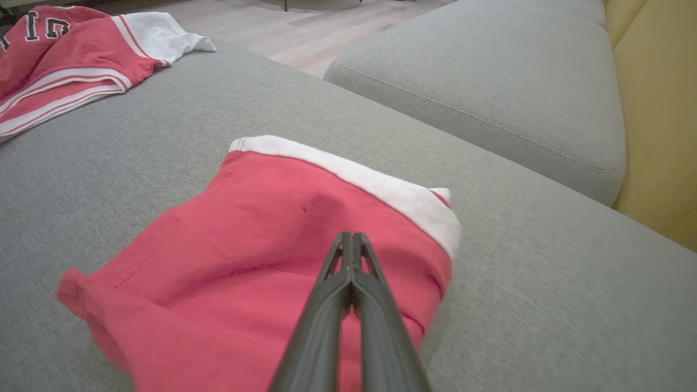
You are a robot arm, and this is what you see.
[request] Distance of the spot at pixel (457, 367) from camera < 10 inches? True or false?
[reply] True.
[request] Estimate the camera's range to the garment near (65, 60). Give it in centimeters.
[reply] 29.1 centimeters.
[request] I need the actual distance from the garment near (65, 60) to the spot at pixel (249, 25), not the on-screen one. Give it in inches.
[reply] 62.4 inches.
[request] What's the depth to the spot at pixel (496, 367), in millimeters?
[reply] 146 millimeters.
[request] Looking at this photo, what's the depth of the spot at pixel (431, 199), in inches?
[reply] 5.8 inches.
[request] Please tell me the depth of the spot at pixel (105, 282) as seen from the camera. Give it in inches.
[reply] 5.3 inches.
